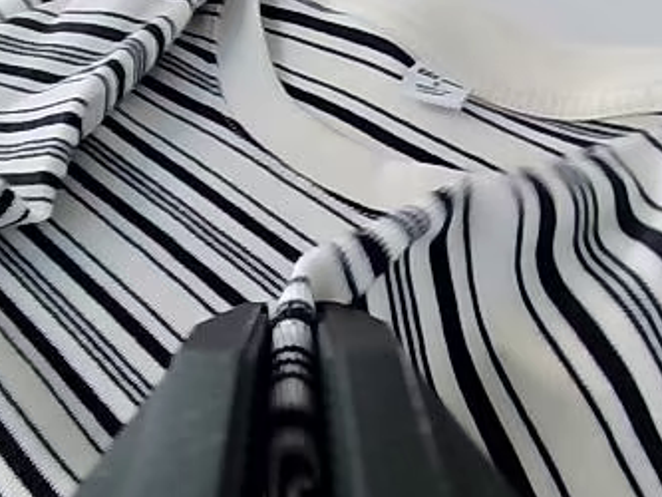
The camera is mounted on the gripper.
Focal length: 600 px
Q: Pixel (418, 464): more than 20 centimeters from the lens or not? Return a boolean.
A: False
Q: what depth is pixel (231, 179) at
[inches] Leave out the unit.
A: 6.9
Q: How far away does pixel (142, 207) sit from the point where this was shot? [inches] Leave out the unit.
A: 6.9
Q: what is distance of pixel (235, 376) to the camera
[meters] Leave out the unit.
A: 0.072
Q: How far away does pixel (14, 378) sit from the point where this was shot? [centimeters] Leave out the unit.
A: 14.7
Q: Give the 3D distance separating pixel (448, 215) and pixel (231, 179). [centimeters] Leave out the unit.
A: 6.9
